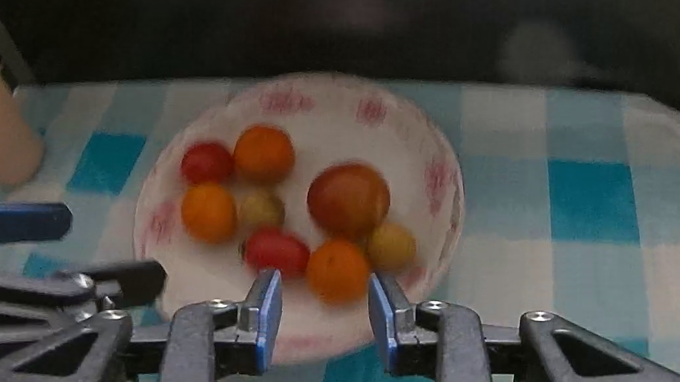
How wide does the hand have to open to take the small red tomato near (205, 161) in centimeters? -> 3.1 cm
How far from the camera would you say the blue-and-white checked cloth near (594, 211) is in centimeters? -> 24.8 cm
